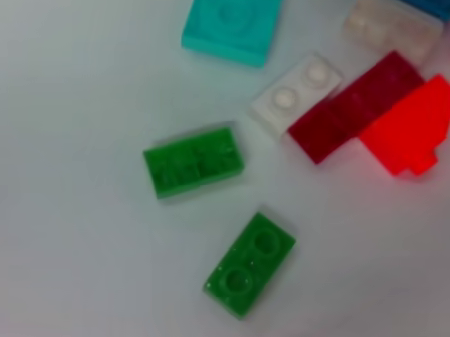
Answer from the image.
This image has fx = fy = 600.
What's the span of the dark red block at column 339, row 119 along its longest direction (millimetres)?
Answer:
around 48 mm
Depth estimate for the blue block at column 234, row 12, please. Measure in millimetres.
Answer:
About 228 mm from the camera.
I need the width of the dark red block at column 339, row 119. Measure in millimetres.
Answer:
Around 15 mm, I'd say.
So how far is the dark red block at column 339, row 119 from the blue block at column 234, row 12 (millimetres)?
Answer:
Estimated: 55 mm.
